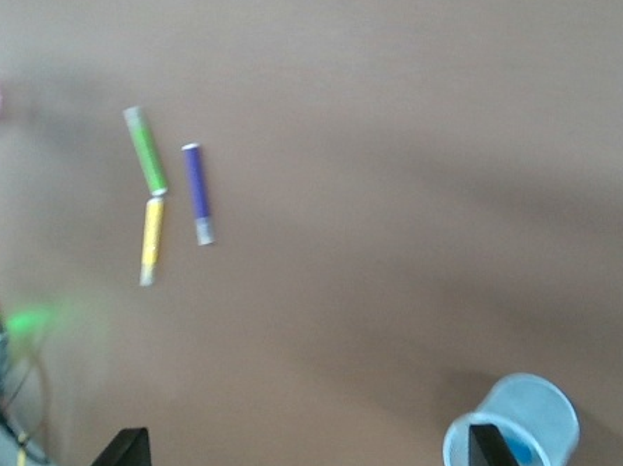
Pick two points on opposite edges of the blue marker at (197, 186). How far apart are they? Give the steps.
Real span: about 13.2 cm
Edge pixels: (190, 144), (207, 243)
Apparent span = sqrt((207 - 190)^2 + (243 - 144)^2) = 100 px
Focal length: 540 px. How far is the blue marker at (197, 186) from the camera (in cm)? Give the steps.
Distance = focal length * real span / apparent span = 540 * 13.2 / 100 = 71.3 cm
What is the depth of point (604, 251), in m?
0.449
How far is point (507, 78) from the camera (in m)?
0.476
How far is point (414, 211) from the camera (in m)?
0.544
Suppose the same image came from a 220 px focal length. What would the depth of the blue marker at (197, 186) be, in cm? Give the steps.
Distance = focal length * real span / apparent span = 220 * 13.2 / 100 = 29.0 cm
